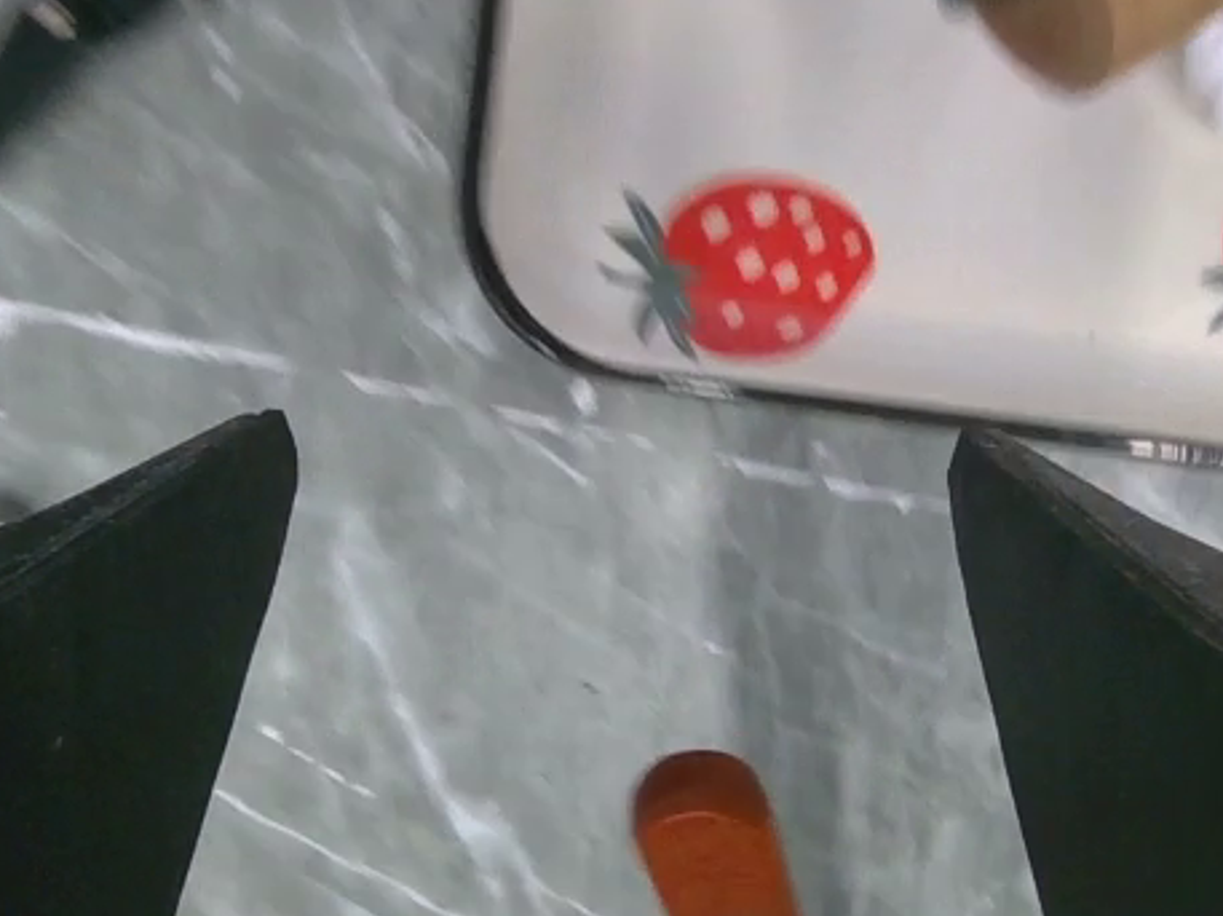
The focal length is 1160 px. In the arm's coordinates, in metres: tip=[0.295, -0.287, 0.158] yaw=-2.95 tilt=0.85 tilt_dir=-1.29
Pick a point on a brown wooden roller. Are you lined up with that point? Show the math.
Brown wooden roller: pixel (705, 828)
Where the gripper would land if lowered straight down: (701, 361)
Gap right in the image ≈ 0.008 m
Gap up in the image ≈ -0.074 m
Image right, in the arm's axes = (cos(yaw), sin(yaw)) = (cos(-2.95), sin(-2.95)) = (-0.982, -0.190)
Image up, in the arm's axes = (-sin(yaw), cos(yaw)) = (0.190, -0.982)
Move = gap right × image right + gap up × image up = 0.008 × (-0.982, -0.190) + (-0.074) × (0.190, -0.982) = (-0.022, 0.071) m
Goal = tip + move = (0.295, -0.287) + (-0.022, 0.071) = (0.273, -0.216) m
Distance to move = √((-0.022)² + 0.071²) = 0.074 m
Lined up (within 0.02 m)? 0.074 ≥ 0.02, so no
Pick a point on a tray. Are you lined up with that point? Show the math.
Tray: pixel (964, 247)
Where the gripper would land if lowered straight down: (701, 361)
Gap right in the image ≈ 0.064 m
Gap up in the image ≈ 0.028 m
Image right, in the arm's axes = (cos(yaw), sin(yaw)) = (cos(-2.95), sin(-2.95)) = (-0.982, -0.190)
Image up, in the arm's axes = (-sin(yaw), cos(yaw)) = (0.190, -0.982)
Move = gap right × image right + gap up × image up = 0.064 × (-0.982, -0.190) + 0.028 × (0.190, -0.982) = (-0.058, -0.040) m
Goal = tip + move = (0.295, -0.287) + (-0.058, -0.040) = (0.237, -0.327) m
Distance to move = √((-0.058)² + (-0.040)²) = 0.070 m
Lined up (within 0.02 m)? 0.070 ≥ 0.02, so no
